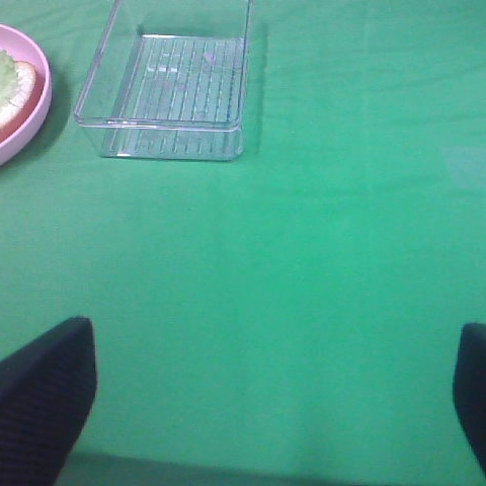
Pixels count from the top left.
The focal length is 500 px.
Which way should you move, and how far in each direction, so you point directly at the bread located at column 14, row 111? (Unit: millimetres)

216 millimetres left and 8 millimetres up should do it.

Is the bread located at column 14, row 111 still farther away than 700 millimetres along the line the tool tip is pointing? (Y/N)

N

